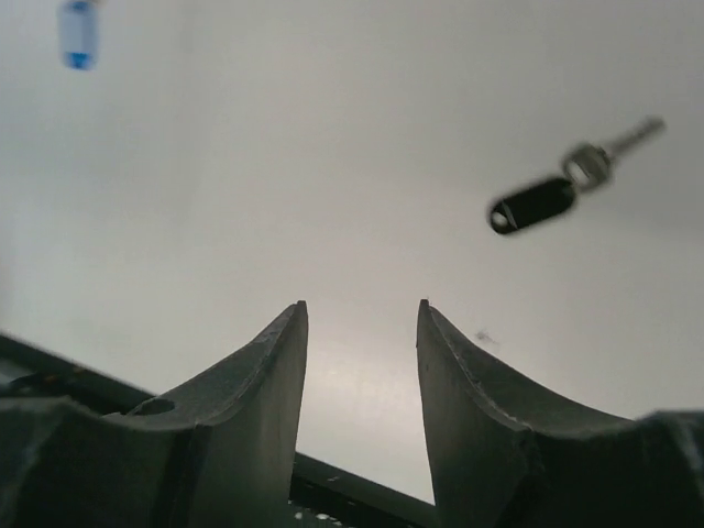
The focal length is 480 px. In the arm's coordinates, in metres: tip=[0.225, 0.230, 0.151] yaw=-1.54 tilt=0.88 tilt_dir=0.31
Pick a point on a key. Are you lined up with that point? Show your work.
Key: at (590, 162)
Where the gripper would land, going straight down: (438, 280)
Offset right in the image ≈ 0.082 m
Offset up in the image ≈ 0.067 m
Image right, in the arm's axes = (cos(yaw), sin(yaw)) = (cos(-1.54), sin(-1.54)) = (0.031, -1.000)
Image up, in the arm's axes = (-sin(yaw), cos(yaw)) = (1.000, 0.031)
Move = offset right * image right + offset up * image up = 0.082 * (0.031, -1.000) + 0.067 * (1.000, 0.031) = (0.070, -0.080) m
Goal = tip + move = (0.225, 0.230) + (0.070, -0.080) = (0.295, 0.150) m
Distance to move = sqrt(0.070^2 + (-0.080)^2) = 0.106 m
Lined up (within 0.02 m)? 0.106 >= 0.02, so no
